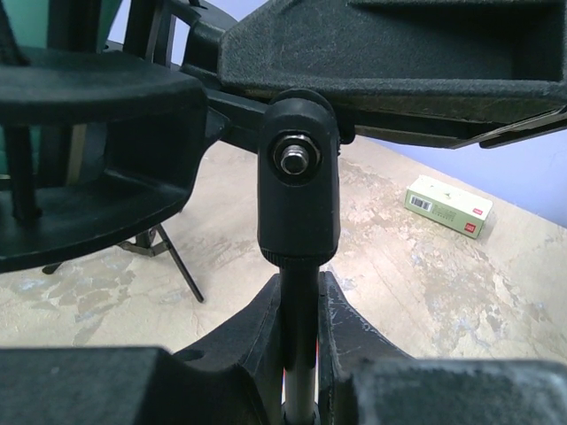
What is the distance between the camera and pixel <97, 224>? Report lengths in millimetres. I'd say 73 mm.
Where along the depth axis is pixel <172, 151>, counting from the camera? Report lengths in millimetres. About 80 mm.
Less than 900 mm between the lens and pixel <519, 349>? yes
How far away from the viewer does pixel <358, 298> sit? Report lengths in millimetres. Roughly 398 mm.
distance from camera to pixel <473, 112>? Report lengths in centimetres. 8.7 cm from the camera.
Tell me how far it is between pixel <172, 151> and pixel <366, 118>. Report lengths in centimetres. About 5.5 cm.
